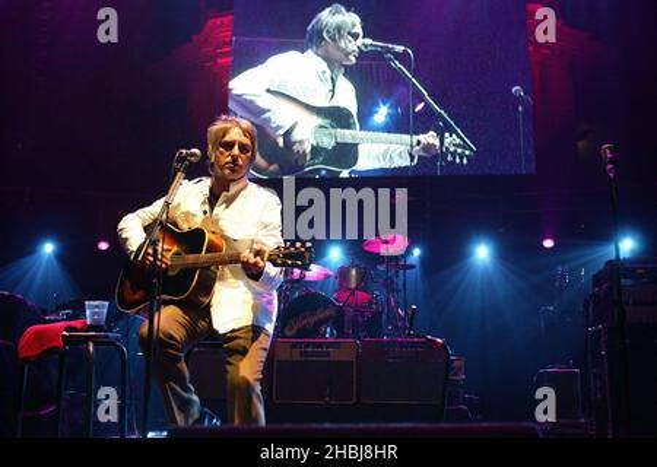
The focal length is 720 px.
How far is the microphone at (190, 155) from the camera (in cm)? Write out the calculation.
Opposite edges: (175, 156), (201, 154)
Actual size across the line of sight ≈ 14.3 cm
Apparent size = √((201 - 175)² + (156 - 154)²) = 26 px
Distance = focal length · actual size / apparent size = 720 · 14.3 / 26 = 396.0 cm
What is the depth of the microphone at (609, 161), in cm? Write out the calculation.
Opposite edges: (607, 143), (613, 180)
Actual size across the line of sight ≈ 22.6 cm
Apparent size = √((613 - 607)² + (180 - 143)²) = 37 px
Distance = focal length · actual size / apparent size = 720 · 22.6 / 37 = 439.8 cm
